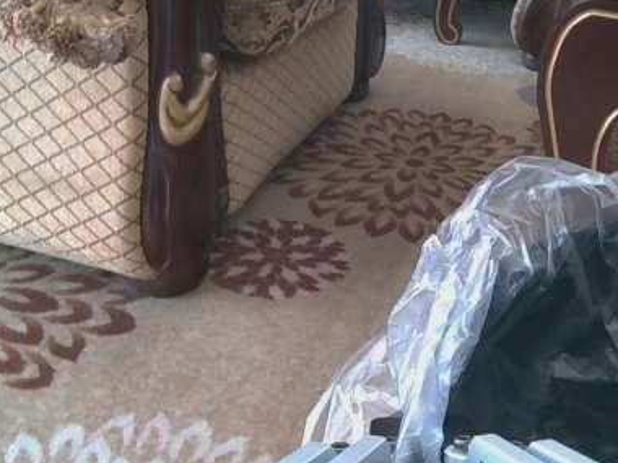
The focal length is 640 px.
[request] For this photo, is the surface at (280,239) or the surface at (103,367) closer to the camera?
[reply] The surface at (103,367).
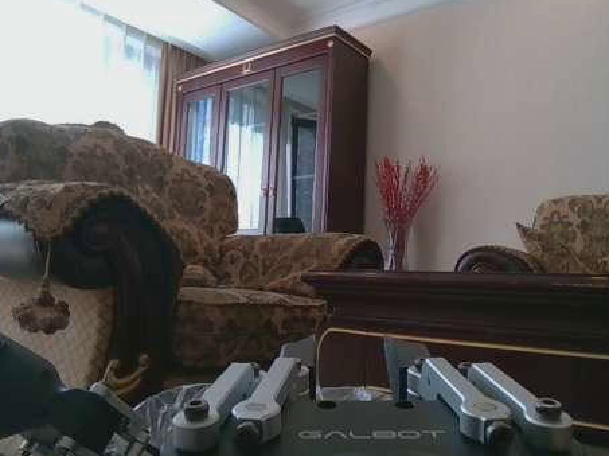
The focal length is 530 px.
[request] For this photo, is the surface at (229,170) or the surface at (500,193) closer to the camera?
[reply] The surface at (500,193).
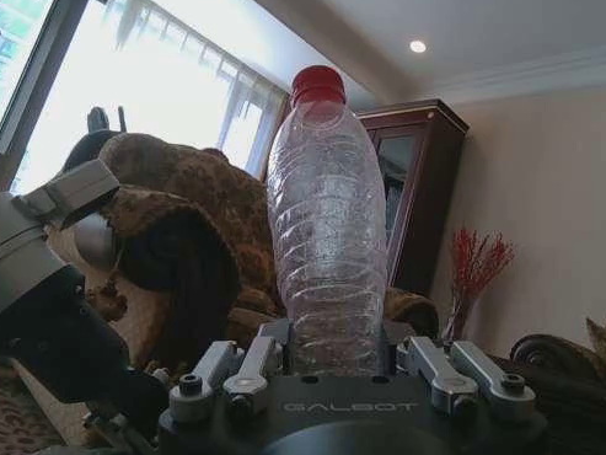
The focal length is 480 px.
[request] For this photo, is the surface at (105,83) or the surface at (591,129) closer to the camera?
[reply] The surface at (591,129).
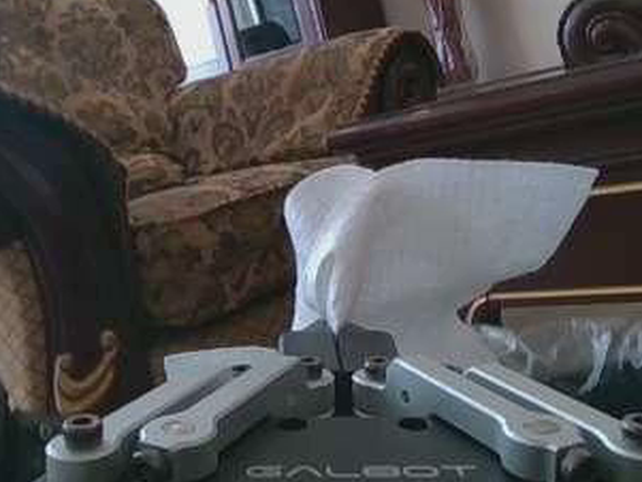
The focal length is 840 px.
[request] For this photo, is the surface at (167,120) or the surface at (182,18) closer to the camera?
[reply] The surface at (167,120).
